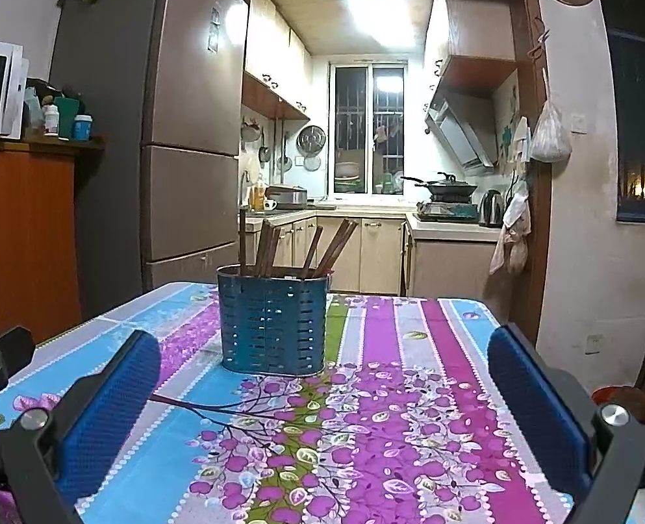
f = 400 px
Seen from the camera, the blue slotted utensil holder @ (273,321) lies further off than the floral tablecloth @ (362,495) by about 21.4cm.
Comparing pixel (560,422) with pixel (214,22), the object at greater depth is pixel (214,22).
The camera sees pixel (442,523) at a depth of 26.6cm.
